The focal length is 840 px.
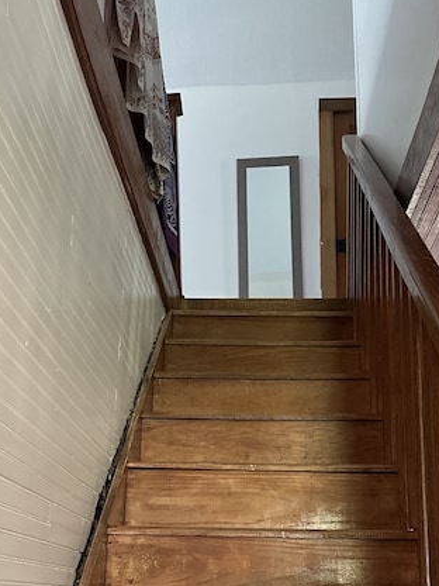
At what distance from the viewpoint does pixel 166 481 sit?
7.20 feet

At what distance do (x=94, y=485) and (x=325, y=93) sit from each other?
4.16 meters

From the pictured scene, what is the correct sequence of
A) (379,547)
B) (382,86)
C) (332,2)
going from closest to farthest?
(379,547), (382,86), (332,2)

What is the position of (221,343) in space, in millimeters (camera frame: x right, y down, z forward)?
(7, 180, 2981)

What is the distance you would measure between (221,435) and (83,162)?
0.98 metres

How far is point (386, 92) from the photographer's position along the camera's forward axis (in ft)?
9.91

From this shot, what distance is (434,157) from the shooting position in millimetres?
2366

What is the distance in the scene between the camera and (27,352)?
1.38m

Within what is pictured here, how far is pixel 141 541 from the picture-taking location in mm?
1939

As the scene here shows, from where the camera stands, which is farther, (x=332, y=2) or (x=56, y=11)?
(x=332, y=2)

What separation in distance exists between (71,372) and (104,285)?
399mm

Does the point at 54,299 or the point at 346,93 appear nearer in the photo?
the point at 54,299

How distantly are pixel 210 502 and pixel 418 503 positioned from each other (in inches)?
21.6

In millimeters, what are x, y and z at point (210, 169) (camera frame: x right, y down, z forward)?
(-62, -788, 5590)

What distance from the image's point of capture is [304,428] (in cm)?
243

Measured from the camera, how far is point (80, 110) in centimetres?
179

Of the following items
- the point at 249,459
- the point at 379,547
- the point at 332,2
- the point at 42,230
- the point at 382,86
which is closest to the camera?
the point at 42,230

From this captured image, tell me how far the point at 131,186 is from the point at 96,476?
0.81 metres

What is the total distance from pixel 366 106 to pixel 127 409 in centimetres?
176

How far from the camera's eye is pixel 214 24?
5.24 m

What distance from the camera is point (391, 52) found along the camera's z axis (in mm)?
2933

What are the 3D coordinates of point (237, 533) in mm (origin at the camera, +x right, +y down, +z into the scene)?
(42, 566, 1934)

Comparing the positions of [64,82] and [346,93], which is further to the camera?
[346,93]
